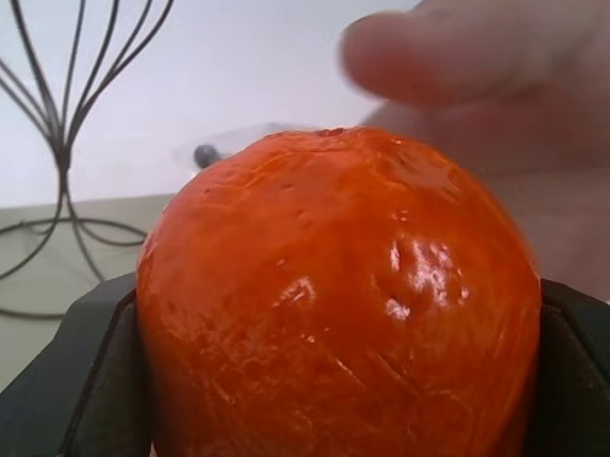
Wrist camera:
Operator: From where this photo was taken, how far away is the point at column 311, row 196?
Robot: Around 74 mm
Operator: Can you see the fruit? (Y/N)
Robot: Y
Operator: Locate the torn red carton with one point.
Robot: Torn red carton not visible
Operator: the depth at the point at column 227, row 243?
Robot: Around 72 mm
